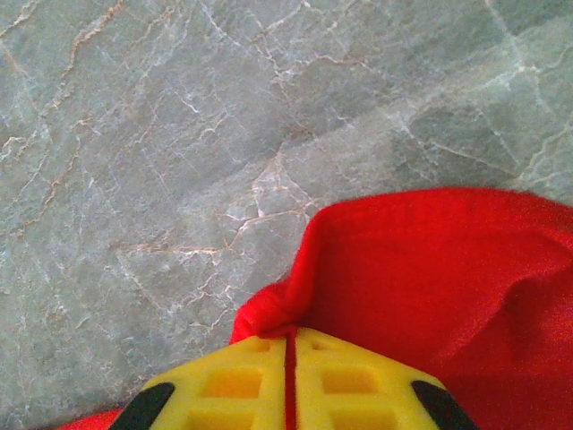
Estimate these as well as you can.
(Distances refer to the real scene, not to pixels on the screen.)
Between pixel 75,27 and pixel 480,332, what's the distance? Roughly 0.160 m.
Pixel 75,27 or pixel 166,378, farther from camera? The farther one is pixel 75,27.
Are the camera and pixel 104,413 less than 0.26 m apart? yes
Distance from pixel 104,413 to pixel 81,332? Just about 0.036 m.
Assess if pixel 81,332 is at a larger distance from the camera than pixel 480,332. yes
closer to camera: pixel 498,356 or pixel 233,219? It's pixel 498,356.
distance from pixel 166,378 to pixel 498,356? Best guess: 0.076 m.
